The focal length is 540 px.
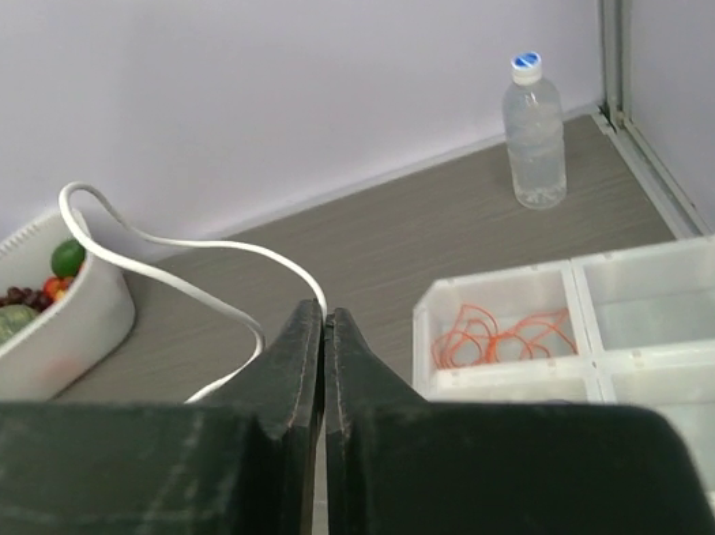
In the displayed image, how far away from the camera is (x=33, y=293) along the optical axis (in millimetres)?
913

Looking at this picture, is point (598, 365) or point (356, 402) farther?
point (598, 365)

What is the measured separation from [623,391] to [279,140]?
0.578 meters

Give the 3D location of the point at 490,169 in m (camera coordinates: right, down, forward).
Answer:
(0.195, -0.144, 0.787)

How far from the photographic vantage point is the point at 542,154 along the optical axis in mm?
643

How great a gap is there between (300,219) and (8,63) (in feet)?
1.530

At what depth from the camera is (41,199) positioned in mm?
870

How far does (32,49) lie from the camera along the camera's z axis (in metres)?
0.681

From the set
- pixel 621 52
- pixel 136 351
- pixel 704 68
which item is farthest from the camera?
pixel 136 351

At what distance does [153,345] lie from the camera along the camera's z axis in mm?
815

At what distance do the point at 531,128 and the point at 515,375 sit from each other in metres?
0.287

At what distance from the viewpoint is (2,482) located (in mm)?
31

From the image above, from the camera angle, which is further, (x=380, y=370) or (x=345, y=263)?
(x=345, y=263)

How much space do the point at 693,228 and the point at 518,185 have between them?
0.667ft

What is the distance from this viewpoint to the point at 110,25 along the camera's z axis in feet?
2.184

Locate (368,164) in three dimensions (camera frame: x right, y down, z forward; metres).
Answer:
(0.017, -0.169, 0.869)

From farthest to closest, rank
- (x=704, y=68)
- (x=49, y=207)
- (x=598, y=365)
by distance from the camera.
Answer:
(x=49, y=207) > (x=704, y=68) > (x=598, y=365)

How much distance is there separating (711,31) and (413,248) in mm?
402

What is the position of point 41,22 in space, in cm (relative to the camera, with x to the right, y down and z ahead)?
(-40.8, -31.7, 65.5)

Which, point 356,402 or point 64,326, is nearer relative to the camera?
point 356,402

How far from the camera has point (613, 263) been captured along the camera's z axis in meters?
0.542

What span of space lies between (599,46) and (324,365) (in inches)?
31.44

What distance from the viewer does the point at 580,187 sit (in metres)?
0.711
